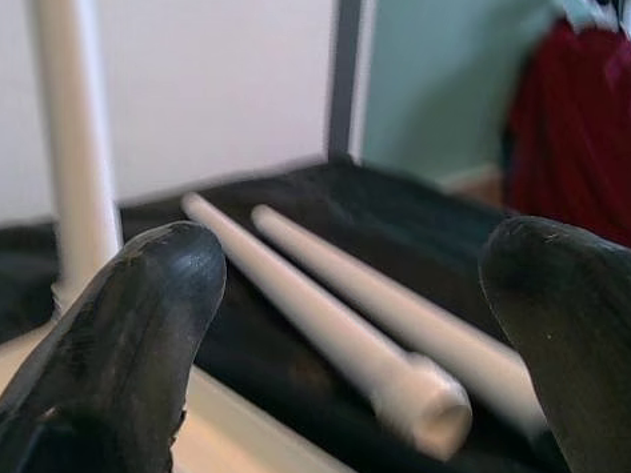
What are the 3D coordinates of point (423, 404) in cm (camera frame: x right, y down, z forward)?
(5.4, 8.4, 27.0)

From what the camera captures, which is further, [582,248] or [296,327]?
[296,327]

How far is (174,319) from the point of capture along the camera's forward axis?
2.91 inches

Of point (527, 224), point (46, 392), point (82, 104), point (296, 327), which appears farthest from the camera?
point (296, 327)

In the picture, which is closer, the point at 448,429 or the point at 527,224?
the point at 527,224

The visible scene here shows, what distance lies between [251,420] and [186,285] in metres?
0.22

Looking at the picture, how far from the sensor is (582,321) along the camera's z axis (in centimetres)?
7.2

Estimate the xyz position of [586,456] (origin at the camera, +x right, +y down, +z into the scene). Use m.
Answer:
(0.036, 0.030, 0.072)

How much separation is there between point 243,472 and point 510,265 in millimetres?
203

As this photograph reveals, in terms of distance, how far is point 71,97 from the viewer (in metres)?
0.24

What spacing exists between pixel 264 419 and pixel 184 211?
0.39 metres

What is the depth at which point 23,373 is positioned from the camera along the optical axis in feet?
0.21

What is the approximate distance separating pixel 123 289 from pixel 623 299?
0.210ft

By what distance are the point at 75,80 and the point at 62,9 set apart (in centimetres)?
3.0

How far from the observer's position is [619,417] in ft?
0.21

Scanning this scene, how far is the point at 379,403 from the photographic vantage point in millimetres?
285

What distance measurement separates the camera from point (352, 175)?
2.758 ft

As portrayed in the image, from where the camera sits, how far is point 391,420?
0.901ft

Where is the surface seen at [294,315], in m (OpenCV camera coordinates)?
(-0.014, 0.055, 0.378)

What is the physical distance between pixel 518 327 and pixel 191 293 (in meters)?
0.05

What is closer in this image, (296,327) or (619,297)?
(619,297)

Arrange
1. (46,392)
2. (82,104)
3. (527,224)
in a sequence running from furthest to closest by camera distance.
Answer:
1. (82,104)
2. (527,224)
3. (46,392)

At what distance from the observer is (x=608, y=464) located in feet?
0.22
